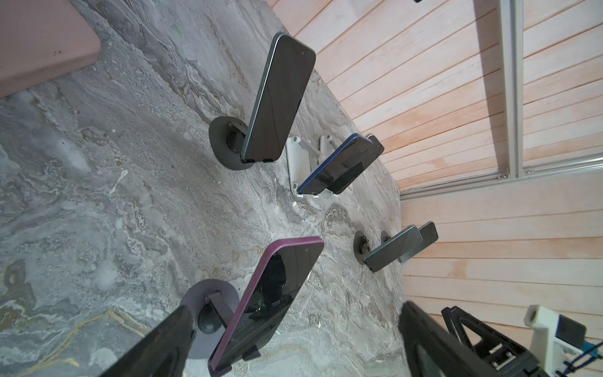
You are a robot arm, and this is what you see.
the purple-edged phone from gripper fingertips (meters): 0.082
